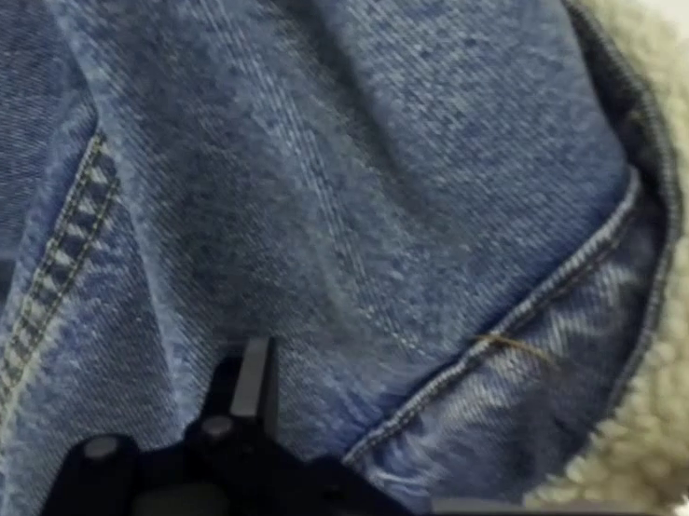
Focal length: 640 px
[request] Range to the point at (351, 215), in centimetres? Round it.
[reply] 13 cm
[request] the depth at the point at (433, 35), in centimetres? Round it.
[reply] 12 cm
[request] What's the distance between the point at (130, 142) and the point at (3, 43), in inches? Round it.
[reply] 2 in
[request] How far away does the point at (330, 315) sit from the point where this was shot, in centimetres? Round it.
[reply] 14 cm
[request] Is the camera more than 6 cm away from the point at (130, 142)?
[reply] yes
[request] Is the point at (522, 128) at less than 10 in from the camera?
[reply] yes
